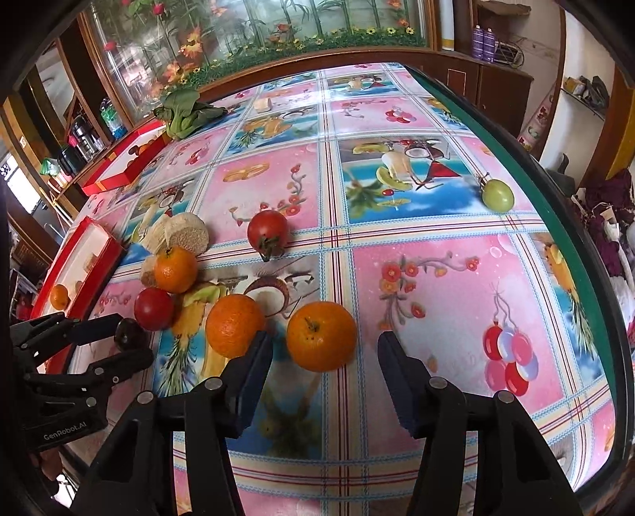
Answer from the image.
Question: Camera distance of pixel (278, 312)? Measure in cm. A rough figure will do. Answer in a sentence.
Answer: The camera depth at pixel (278, 312) is 15 centimeters.

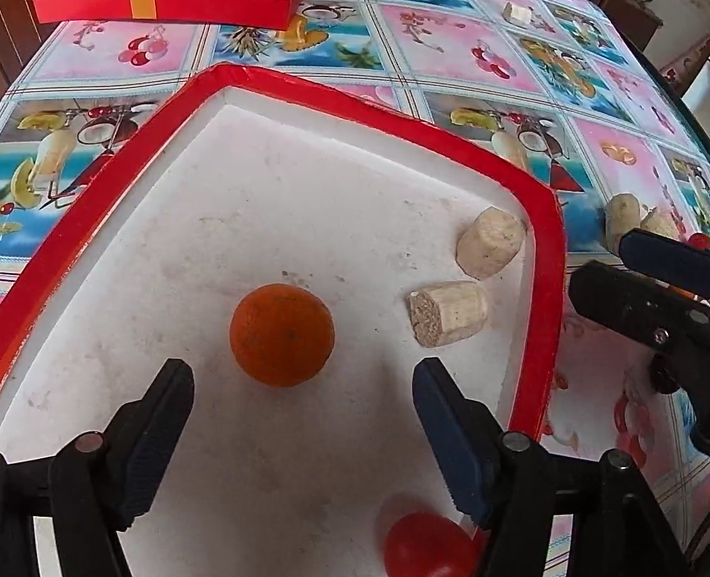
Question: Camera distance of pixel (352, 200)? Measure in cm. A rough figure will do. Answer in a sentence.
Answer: The camera depth at pixel (352, 200) is 19 centimeters.

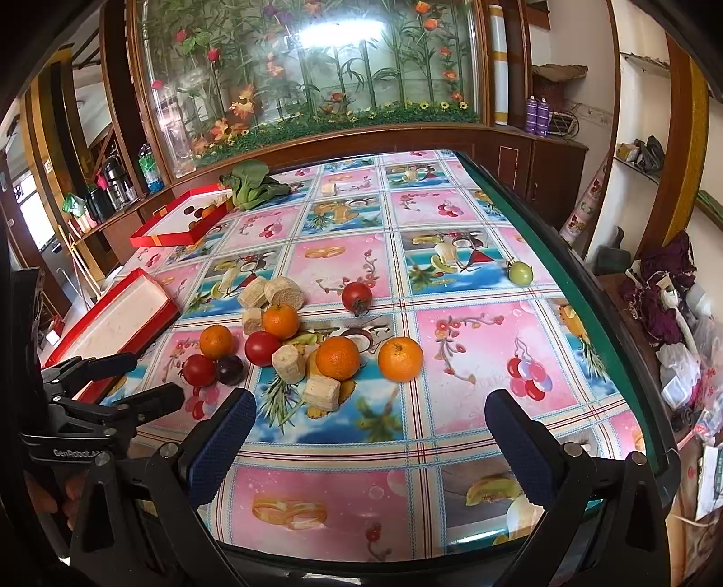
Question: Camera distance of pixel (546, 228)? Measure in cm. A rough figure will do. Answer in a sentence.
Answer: The camera depth at pixel (546, 228) is 33 centimeters.

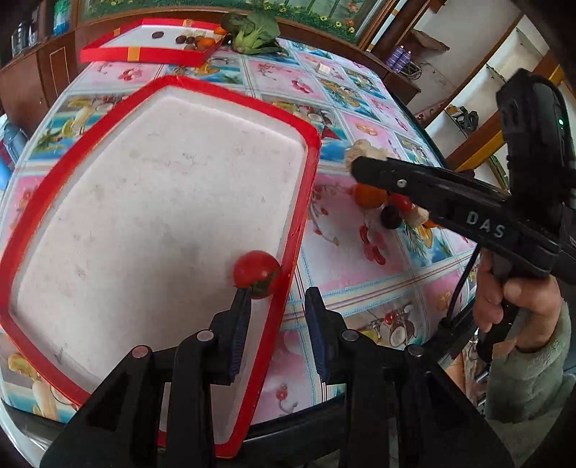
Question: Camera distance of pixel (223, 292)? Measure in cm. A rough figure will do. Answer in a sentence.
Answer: The camera depth at pixel (223, 292) is 15 centimeters.

